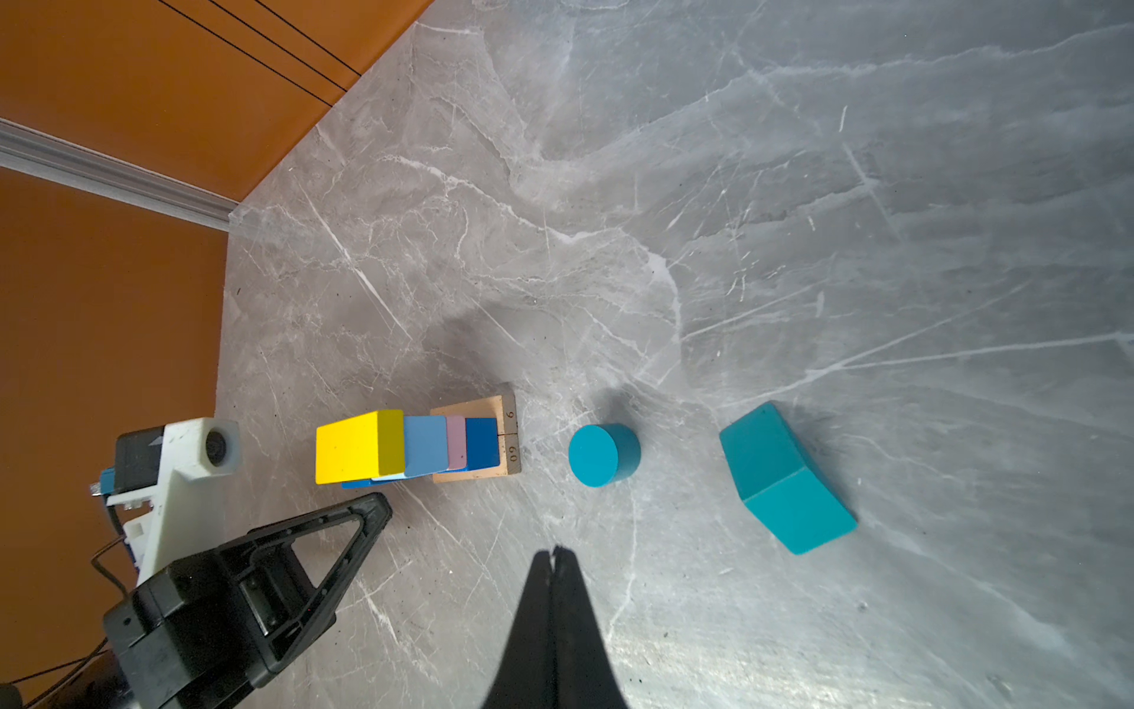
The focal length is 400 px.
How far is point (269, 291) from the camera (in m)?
0.555
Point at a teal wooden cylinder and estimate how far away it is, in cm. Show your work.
Position in the image: (605, 454)
Edges: (568, 458), (640, 453)
Span in pixels = √((640 - 568)² + (458 - 453)²) = 72 px
True span ≈ 3.9 cm
Distance = focal length × true span / span in pixels = 400 × 3.9 / 72 = 21.7 cm
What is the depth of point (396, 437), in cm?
20.2
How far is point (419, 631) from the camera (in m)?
0.309
